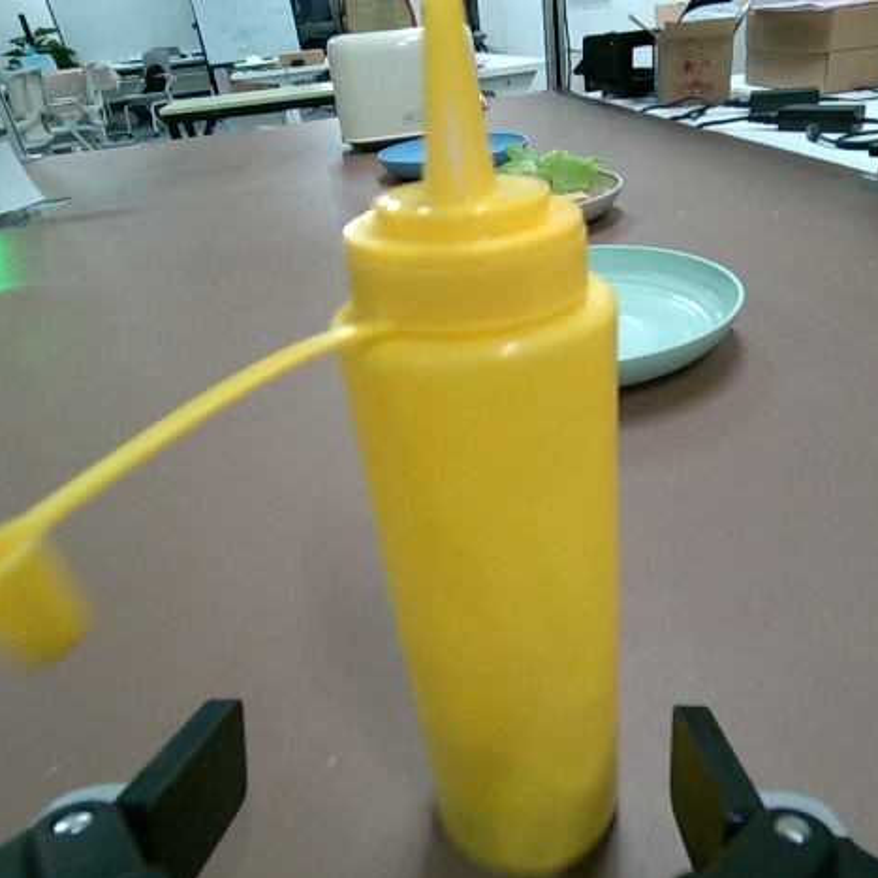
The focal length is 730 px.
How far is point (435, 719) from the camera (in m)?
0.16
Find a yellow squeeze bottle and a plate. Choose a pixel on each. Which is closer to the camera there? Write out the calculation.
Yellow squeeze bottle: at (484, 395), depth ≈ 11.7 cm
Plate: at (681, 299), depth ≈ 46.2 cm
Compare the depths: 11.7 < 46.2
Answer: yellow squeeze bottle
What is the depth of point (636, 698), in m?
0.22
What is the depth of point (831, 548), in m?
0.27
